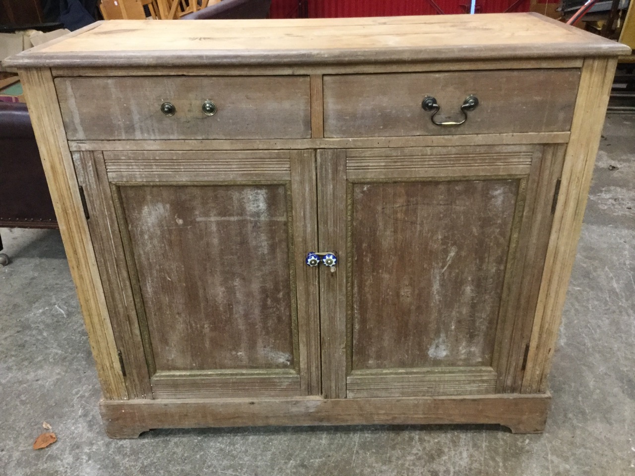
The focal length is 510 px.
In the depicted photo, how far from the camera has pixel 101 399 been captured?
4.76 ft

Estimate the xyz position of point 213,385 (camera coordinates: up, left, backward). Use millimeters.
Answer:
(-410, 291, -1427)

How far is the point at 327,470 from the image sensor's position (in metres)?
1.40

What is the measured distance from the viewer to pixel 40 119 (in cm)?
110

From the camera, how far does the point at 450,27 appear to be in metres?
1.27

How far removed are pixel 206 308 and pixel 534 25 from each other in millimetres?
1096

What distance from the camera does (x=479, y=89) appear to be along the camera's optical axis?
107 cm

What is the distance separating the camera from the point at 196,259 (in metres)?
1.27

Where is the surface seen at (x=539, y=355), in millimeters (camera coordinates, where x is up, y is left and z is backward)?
(-315, -594, -1372)

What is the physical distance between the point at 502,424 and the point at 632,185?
6.84ft

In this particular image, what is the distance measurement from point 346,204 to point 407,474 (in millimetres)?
761

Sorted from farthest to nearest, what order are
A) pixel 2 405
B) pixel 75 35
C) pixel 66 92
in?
pixel 2 405
pixel 75 35
pixel 66 92

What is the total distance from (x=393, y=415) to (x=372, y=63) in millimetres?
970

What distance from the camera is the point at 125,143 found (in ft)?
3.69

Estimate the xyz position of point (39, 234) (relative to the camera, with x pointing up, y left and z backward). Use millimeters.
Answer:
(19, 1432, -2641)

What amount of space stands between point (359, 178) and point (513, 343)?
0.62 metres

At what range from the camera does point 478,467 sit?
1.40 metres

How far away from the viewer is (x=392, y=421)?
1478 millimetres

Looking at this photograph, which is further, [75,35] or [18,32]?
[18,32]

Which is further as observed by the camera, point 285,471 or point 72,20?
point 72,20

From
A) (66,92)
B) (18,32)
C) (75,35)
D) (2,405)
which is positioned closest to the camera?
(66,92)

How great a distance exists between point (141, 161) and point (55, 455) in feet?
3.02

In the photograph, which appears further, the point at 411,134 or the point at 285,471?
the point at 285,471
